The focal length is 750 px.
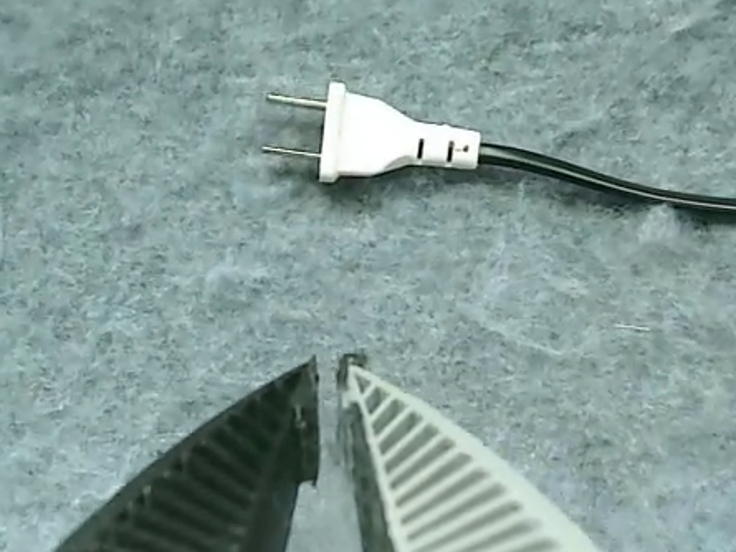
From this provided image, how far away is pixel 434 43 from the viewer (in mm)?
187

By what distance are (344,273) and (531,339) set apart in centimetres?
5.0

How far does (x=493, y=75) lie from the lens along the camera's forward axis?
18.7cm

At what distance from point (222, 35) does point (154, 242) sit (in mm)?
56

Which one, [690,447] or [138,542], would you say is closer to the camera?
[138,542]

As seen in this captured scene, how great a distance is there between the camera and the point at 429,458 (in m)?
0.106

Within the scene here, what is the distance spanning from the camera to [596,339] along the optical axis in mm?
187

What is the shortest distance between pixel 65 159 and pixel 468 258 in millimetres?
108

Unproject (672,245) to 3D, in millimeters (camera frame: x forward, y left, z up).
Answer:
(186, -75, 8)

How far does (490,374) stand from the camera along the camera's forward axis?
189mm

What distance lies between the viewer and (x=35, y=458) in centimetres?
19.7

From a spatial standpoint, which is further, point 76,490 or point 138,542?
point 76,490

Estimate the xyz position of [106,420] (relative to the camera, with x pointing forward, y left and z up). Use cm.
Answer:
(19.5, 6.9, -3.8)

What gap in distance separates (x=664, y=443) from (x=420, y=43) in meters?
0.117

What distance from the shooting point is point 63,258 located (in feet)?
0.638

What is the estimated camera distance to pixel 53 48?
0.193 meters

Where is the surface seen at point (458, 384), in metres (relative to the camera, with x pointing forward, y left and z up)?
(0.190, -0.023, -0.028)

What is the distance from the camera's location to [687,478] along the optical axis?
0.615ft

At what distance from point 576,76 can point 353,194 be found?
2.44 inches

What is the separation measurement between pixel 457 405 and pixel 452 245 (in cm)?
4.1

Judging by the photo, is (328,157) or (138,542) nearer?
(138,542)
